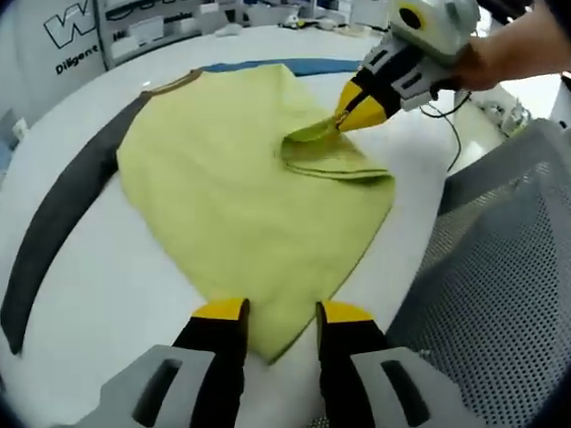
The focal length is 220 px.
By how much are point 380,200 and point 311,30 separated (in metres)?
1.271

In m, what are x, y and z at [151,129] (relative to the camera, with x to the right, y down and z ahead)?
(-0.175, -0.110, 0.225)

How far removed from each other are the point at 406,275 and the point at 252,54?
588mm

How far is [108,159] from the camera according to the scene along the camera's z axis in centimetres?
19.1

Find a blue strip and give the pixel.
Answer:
[291, 64]

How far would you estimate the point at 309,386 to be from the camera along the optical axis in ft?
0.320

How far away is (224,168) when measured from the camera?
19.0 centimetres

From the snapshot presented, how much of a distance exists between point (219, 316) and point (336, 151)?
0.603ft

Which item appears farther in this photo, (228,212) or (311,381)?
(228,212)

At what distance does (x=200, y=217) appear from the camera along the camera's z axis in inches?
6.26

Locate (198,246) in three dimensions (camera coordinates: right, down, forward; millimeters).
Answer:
(-62, 24, 145)

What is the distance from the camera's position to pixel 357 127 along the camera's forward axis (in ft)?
0.612

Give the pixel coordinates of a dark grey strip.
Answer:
[58, 217]

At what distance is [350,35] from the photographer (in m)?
0.931

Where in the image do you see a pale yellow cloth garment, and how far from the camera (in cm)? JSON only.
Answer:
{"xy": [245, 206], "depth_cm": 16.7}

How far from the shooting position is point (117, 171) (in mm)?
183

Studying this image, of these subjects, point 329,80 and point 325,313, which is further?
point 329,80

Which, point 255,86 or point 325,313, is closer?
point 325,313

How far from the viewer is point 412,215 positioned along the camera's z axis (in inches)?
6.81

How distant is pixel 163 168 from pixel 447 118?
19.90 inches
